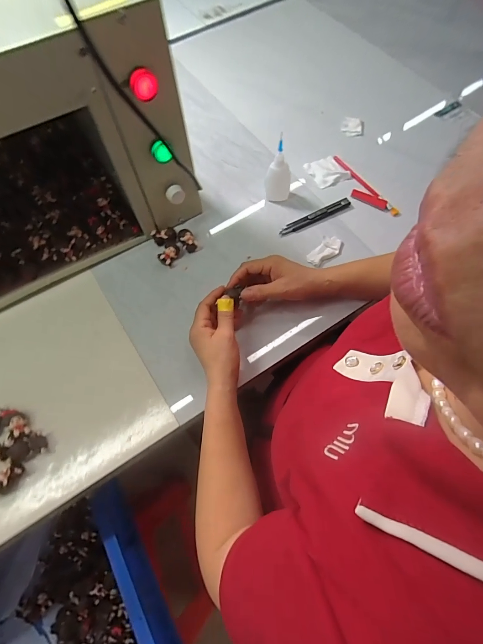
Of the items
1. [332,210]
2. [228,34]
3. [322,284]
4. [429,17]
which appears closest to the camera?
[322,284]

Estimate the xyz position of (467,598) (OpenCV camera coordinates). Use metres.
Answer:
(0.092, 0.112, 0.121)

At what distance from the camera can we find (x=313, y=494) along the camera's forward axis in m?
0.200

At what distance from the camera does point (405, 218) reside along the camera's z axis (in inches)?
21.83

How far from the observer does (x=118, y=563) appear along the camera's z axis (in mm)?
492

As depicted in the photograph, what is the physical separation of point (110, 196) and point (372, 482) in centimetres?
54.2

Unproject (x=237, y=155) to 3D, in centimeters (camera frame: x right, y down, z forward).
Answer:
(-0.6, -32.1, 63.5)

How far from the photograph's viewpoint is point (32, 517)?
14.77 inches

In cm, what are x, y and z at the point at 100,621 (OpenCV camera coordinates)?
(-24.2, 51.7, 52.3)

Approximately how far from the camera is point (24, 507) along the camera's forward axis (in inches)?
14.97

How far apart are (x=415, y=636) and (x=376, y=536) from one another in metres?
0.038

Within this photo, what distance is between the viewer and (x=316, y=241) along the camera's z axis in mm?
553

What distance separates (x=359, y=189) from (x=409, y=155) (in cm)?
16.3

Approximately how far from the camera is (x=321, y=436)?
243 millimetres

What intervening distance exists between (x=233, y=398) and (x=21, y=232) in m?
0.424

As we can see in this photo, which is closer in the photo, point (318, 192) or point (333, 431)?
point (333, 431)

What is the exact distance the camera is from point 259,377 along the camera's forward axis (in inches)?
17.60

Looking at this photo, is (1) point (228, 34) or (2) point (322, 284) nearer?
(2) point (322, 284)

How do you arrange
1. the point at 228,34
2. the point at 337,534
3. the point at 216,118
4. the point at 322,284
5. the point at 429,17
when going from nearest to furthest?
the point at 337,534
the point at 322,284
the point at 216,118
the point at 228,34
the point at 429,17

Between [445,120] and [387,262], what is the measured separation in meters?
0.445

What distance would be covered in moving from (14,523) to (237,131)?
2.441ft

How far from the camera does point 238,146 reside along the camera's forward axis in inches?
25.33
